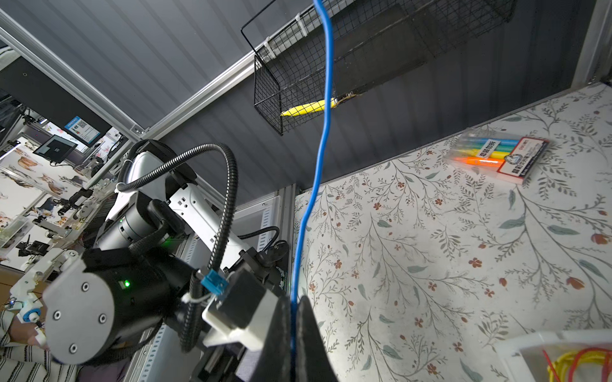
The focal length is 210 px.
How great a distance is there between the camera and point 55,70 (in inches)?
19.57

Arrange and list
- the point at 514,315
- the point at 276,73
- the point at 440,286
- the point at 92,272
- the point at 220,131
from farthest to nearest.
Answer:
the point at 220,131 > the point at 276,73 > the point at 440,286 > the point at 514,315 > the point at 92,272

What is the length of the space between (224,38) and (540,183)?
25.57 inches

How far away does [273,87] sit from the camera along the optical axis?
19.09 inches

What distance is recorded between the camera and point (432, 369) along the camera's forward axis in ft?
1.051

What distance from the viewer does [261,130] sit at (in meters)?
0.601

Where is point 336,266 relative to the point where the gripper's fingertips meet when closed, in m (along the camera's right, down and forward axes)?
(0.095, 0.123, 0.400)

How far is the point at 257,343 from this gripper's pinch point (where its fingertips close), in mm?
73

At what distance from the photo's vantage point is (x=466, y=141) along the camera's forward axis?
1.585 feet

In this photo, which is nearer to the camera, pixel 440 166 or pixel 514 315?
pixel 514 315

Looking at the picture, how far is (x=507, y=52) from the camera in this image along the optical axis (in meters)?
0.435

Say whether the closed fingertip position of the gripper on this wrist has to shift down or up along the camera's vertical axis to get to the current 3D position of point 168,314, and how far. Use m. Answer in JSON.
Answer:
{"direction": "down", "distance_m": 0.070}

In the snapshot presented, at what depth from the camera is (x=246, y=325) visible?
0.144m

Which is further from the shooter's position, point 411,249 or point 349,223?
point 349,223

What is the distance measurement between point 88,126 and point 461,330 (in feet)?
3.363

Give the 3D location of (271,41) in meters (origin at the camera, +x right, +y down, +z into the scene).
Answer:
(-0.047, -0.268, 0.424)

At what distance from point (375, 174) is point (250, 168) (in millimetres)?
390

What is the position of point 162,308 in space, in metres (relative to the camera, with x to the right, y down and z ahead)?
(-0.126, 0.109, 0.205)

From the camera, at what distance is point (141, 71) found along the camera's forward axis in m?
0.504

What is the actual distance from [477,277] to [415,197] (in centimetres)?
17.9

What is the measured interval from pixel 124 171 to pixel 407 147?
662 mm

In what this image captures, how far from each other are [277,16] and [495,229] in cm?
53.9

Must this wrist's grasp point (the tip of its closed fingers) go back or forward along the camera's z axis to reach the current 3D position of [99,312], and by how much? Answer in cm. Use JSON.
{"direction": "forward", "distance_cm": 6.1}

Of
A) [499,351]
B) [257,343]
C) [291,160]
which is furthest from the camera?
[291,160]

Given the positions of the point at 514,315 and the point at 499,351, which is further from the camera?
the point at 514,315

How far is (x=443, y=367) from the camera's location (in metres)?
0.315

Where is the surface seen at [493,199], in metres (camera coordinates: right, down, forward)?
(0.374, 0.023, 0.403)
